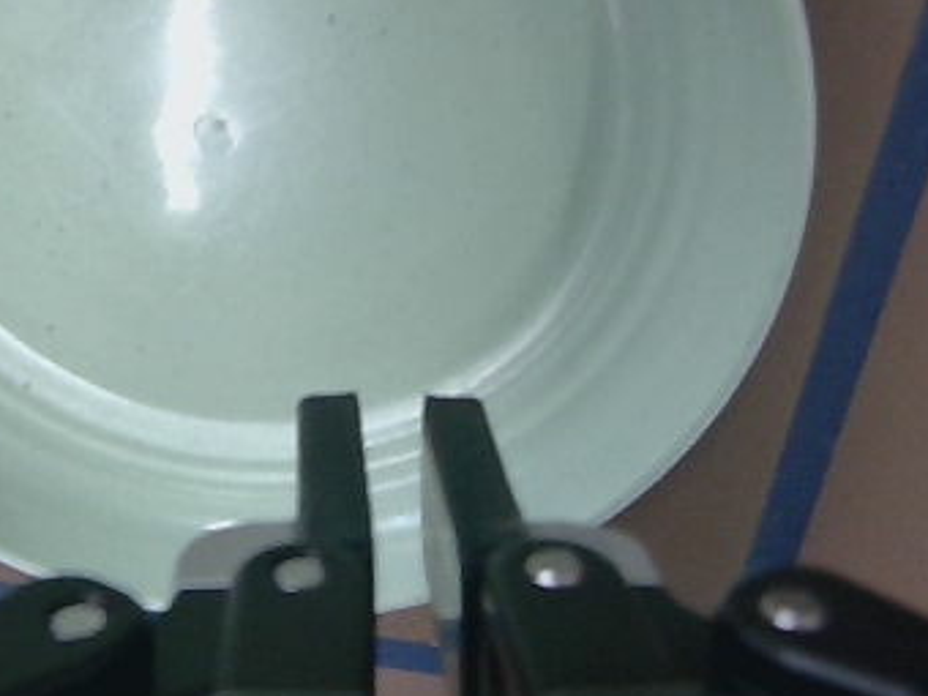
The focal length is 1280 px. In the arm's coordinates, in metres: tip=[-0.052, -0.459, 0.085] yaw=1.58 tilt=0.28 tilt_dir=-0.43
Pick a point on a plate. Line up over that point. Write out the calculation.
Plate: at (200, 143)
Spot straight below the gripper: (429, 177)
Gap right in the picture ≈ -0.042 m
Gap up in the picture ≈ 0.004 m
Picture right, in the arm's axes = (cos(yaw), sin(yaw)) = (cos(1.58), sin(1.58)) = (-0.009, 1.000)
Picture up, in the arm's axes = (-sin(yaw), cos(yaw)) = (-1.000, -0.009)
Move = gap right * picture right + gap up * picture up = -0.042 * (-0.009, 1.000) + 0.004 * (-1.000, -0.009) = (-0.004, -0.042) m
Goal = tip + move = (-0.052, -0.459) + (-0.004, -0.042) = (-0.056, -0.501) m
Distance to move = sqrt((-0.004)^2 + (-0.042)^2) = 0.042 m
Lined up before moving (within 0.02 m)? 0.042 >= 0.02, so no
